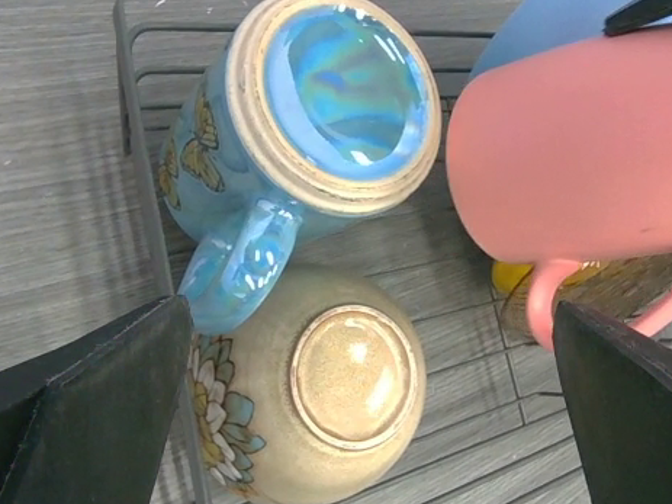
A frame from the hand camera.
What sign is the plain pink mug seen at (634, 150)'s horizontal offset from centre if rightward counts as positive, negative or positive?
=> Positive.
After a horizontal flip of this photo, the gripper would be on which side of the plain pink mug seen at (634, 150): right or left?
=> Right.
